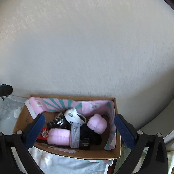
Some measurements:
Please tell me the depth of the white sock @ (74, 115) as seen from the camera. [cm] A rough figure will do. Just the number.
23

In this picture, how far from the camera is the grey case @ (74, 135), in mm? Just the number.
196

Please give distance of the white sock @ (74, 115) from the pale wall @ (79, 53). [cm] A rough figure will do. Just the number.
17

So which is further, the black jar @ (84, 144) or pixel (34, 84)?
pixel (34, 84)

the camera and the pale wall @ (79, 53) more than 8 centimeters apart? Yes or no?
Yes.

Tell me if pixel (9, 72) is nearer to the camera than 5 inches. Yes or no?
No.

